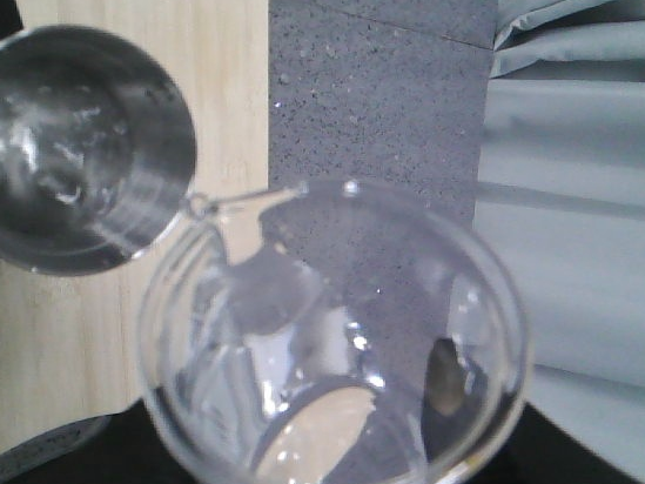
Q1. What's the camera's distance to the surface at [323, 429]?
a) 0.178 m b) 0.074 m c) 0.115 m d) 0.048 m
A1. c)

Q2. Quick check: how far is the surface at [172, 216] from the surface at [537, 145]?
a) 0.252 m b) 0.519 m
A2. b)

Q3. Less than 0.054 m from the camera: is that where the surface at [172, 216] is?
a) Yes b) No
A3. b)

